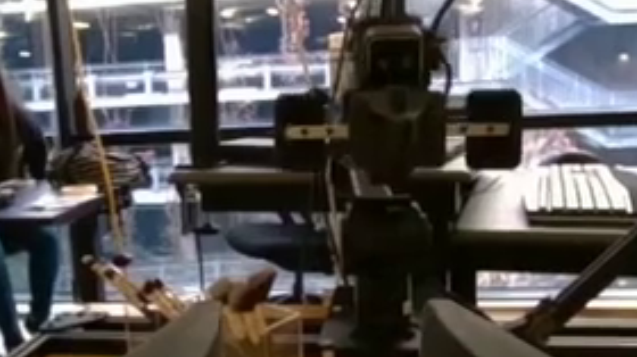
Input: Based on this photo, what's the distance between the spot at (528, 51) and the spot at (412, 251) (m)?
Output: 2.468
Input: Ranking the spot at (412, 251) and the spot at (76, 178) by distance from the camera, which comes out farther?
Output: spot at (76, 178)
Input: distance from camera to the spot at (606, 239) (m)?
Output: 0.928
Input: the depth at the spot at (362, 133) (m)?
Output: 0.559
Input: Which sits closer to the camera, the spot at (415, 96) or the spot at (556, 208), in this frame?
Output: spot at (415, 96)
